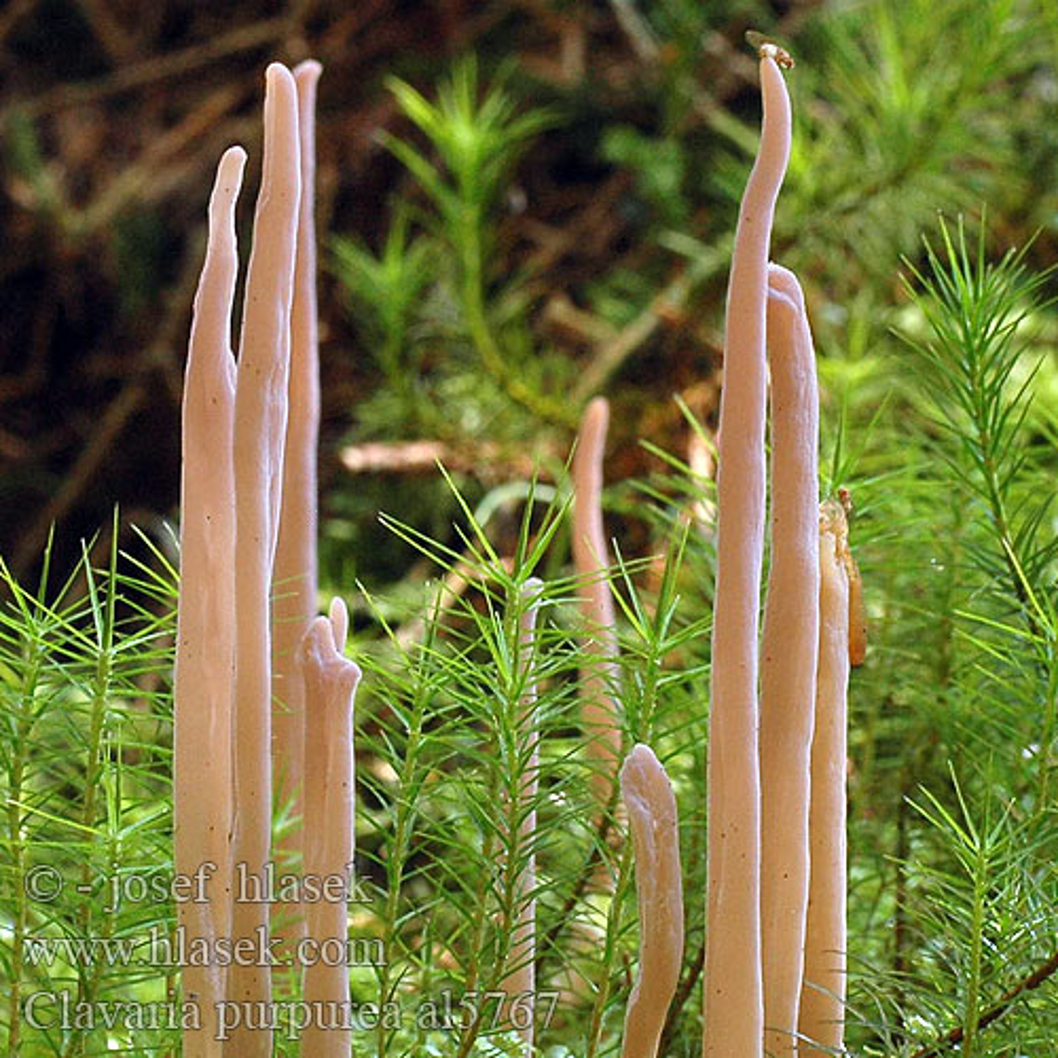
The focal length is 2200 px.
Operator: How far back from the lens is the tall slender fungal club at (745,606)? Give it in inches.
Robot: 7.1 inches, roughly.
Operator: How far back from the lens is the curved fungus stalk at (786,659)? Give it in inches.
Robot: 7.4 inches, roughly.
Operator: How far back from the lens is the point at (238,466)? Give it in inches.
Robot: 7.6 inches, roughly.
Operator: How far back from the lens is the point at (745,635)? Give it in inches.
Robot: 7.1 inches, roughly.
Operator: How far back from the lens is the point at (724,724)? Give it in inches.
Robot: 7.1 inches, roughly.
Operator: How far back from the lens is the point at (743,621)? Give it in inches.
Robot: 7.1 inches, roughly.
